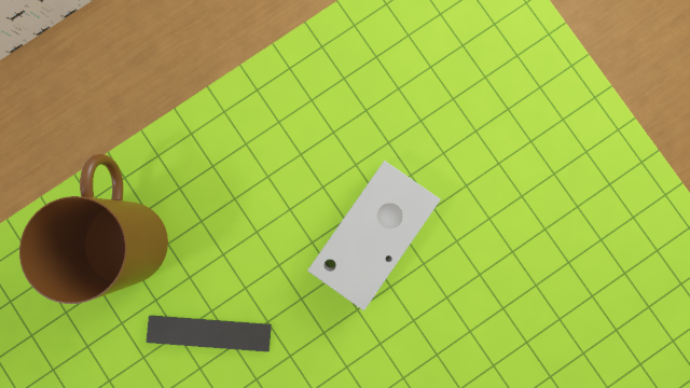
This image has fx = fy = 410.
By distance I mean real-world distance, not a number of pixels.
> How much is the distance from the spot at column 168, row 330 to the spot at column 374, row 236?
~0.23m.
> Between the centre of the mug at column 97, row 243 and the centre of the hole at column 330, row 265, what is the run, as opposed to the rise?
~0.21m.
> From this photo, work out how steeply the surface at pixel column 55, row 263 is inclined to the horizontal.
~89°.
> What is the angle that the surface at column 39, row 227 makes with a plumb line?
~1°.
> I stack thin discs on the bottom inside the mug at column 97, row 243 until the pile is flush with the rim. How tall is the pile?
~0.08m.
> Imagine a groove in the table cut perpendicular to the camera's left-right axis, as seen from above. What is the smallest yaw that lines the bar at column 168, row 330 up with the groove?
~85°.
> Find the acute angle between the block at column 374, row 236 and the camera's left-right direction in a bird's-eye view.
~55°.
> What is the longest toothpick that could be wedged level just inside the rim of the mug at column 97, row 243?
~0.09m.
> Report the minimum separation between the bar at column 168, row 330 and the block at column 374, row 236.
~0.07m.
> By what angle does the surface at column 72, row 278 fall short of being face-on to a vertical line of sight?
~89°.
